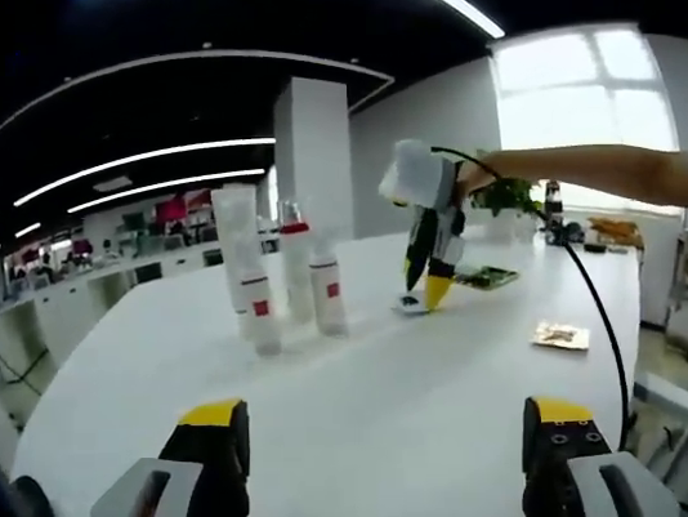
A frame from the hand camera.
> How far is the spot at x=316, y=261 from me, looking through this camera in mm?
308
> For the log: distance between the spot at x=321, y=81 and the spot at x=414, y=459 in mm?
3469
> how about the spot at x=378, y=79, is it farther than 7000 millimetres from the camera
Yes or no?
No.
> How far is the spot at x=352, y=373 to the spot at x=378, y=79 in mm?
3756
